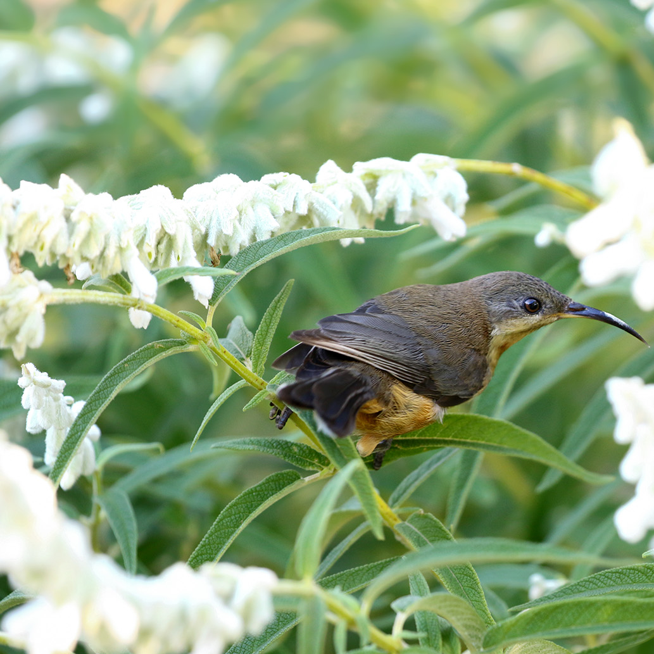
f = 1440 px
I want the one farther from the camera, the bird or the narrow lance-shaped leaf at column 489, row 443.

the bird

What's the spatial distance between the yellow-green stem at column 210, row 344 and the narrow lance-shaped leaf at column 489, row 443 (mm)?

77 mm

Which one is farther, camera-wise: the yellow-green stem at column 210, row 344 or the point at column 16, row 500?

the yellow-green stem at column 210, row 344

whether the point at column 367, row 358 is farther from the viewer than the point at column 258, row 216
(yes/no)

yes

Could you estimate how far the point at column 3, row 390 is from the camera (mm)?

451 mm

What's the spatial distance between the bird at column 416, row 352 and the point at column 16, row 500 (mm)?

201 mm

